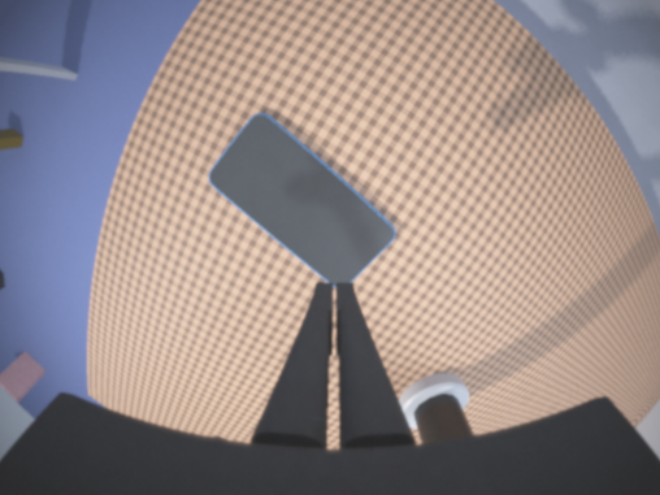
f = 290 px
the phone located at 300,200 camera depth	232 mm.
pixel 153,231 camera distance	247 mm.
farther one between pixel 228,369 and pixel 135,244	Pixel 228,369.
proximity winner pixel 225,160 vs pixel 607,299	Pixel 225,160.
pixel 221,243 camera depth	251 mm.
